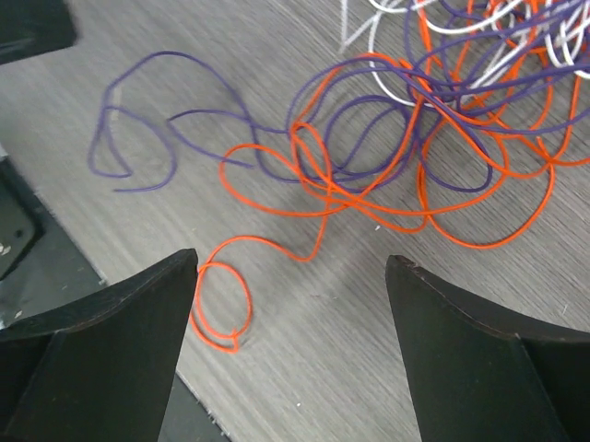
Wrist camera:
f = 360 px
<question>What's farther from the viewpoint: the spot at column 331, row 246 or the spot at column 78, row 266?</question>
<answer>The spot at column 78, row 266</answer>
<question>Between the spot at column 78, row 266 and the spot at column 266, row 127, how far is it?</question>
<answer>About 17.9cm</answer>
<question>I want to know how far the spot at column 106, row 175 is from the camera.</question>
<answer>About 26.0cm</answer>
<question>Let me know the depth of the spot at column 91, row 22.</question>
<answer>About 25.5cm</answer>
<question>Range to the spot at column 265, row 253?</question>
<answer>About 23.0cm</answer>
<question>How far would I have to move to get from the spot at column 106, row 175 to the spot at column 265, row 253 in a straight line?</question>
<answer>About 13.3cm</answer>
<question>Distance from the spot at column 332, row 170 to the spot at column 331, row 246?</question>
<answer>About 4.5cm</answer>
